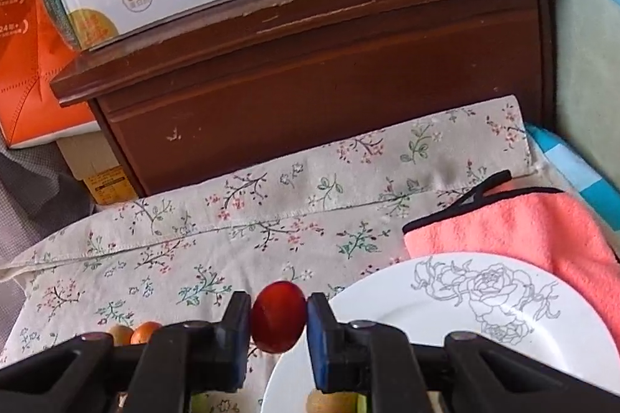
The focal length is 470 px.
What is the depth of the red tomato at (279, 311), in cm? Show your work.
True size ≈ 2.2 cm
Opposite edges: (279, 281), (279, 352)
Size in pixels = 352 − 281 = 71 px
Depth = focal length × true size ÷ size in pixels = 470 × 2.2 ÷ 71 = 14.6 cm
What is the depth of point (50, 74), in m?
0.514
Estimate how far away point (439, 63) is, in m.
0.394
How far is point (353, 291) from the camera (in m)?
0.301
